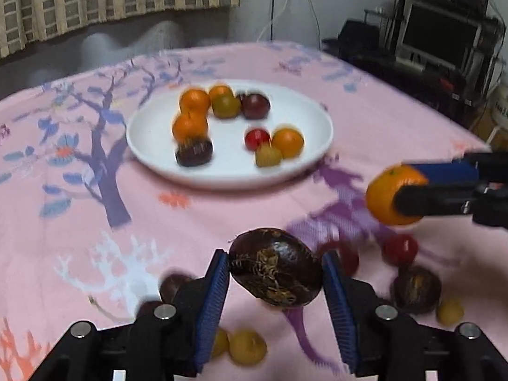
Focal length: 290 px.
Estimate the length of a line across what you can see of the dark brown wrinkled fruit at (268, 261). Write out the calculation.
Real span ≈ 4.1 cm
Edge pixels: (237, 236), (314, 298)
Span in the image = √((314 − 237)² + (298 − 236)²) = 99 px
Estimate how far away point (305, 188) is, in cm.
30.2
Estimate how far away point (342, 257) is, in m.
0.200
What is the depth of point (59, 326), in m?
0.152
